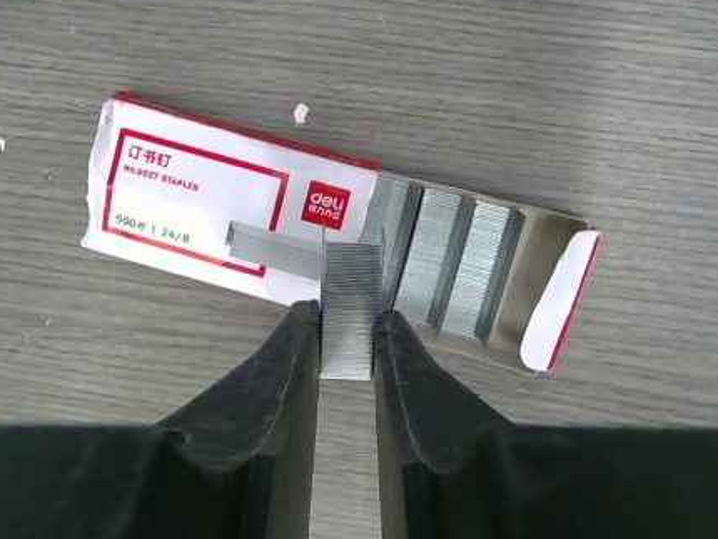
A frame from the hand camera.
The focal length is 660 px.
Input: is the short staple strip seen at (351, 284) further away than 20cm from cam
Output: no
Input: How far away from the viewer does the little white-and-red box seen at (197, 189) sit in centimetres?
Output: 15.6cm
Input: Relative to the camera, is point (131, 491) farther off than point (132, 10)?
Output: no
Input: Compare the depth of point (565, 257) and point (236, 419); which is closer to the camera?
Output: point (236, 419)
